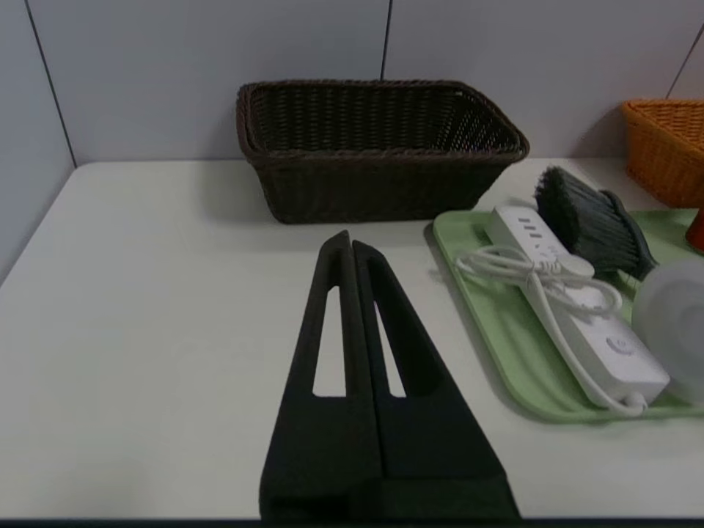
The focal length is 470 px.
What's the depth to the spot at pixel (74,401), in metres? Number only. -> 0.326
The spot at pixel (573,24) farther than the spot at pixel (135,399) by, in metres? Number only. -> 0.263
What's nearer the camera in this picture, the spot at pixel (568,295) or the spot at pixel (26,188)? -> spot at pixel (568,295)
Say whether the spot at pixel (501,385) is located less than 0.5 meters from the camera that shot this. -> yes
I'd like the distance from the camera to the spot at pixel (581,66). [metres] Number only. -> 0.632
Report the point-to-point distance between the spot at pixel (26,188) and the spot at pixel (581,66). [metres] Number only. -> 0.683
